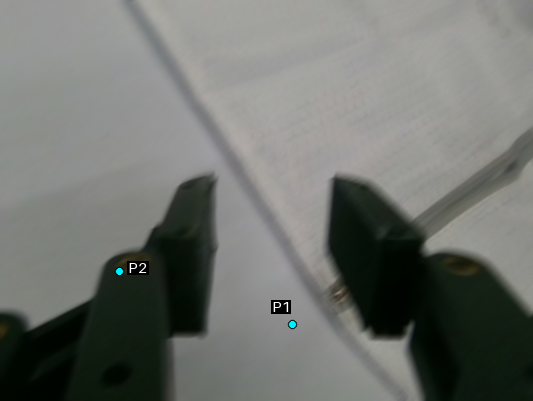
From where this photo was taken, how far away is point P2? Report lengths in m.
0.069
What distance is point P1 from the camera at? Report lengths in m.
0.154
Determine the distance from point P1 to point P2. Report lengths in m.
0.102
